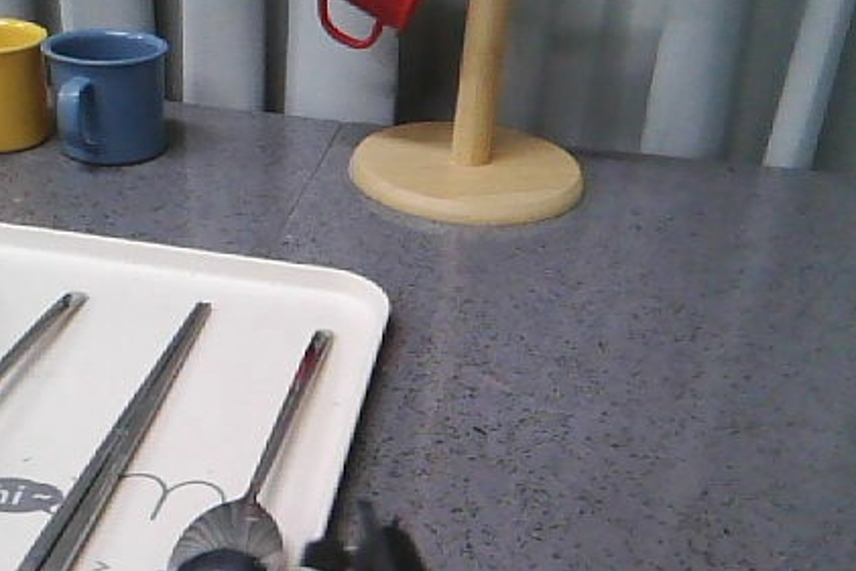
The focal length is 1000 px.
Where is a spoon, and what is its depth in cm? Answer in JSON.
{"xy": [224, 563], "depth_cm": 32.7}
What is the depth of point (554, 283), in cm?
52.6
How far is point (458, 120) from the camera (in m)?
0.626
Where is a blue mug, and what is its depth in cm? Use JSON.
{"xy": [108, 72], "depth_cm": 59.9}
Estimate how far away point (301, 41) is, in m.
0.716
